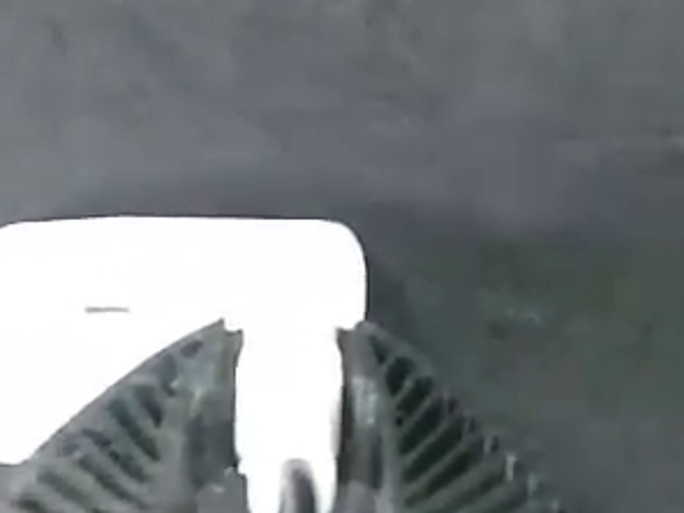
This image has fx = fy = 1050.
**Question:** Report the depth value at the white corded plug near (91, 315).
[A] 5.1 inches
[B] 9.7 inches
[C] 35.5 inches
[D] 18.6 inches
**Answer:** [A] 5.1 inches

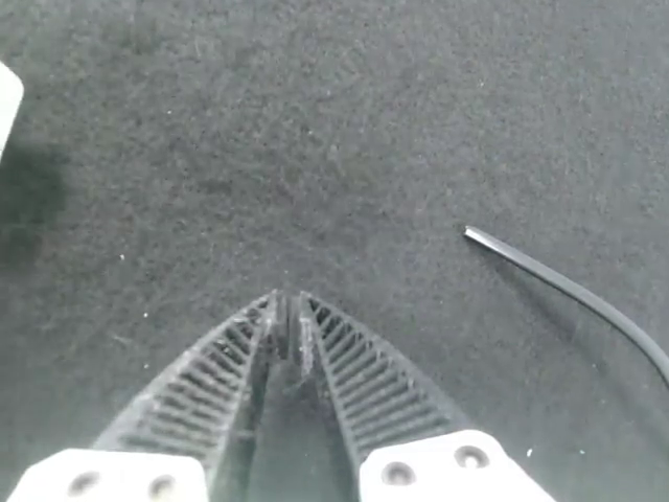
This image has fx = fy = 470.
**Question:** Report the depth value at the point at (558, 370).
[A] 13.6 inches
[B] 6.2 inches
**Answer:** [B] 6.2 inches

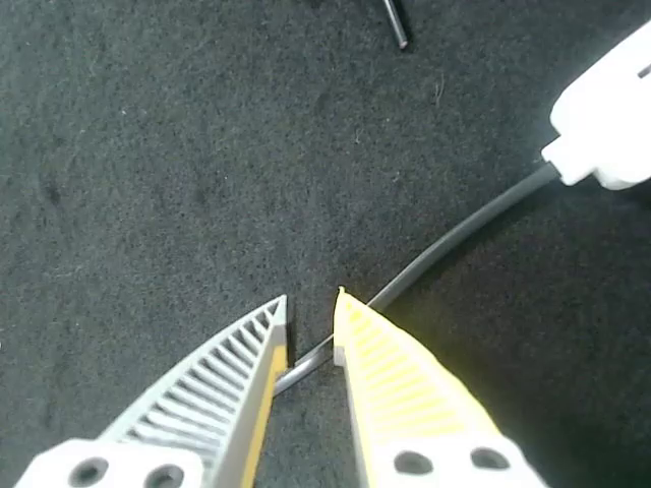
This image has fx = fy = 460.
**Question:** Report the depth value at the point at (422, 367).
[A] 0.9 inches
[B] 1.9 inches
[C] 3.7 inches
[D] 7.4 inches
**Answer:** [C] 3.7 inches

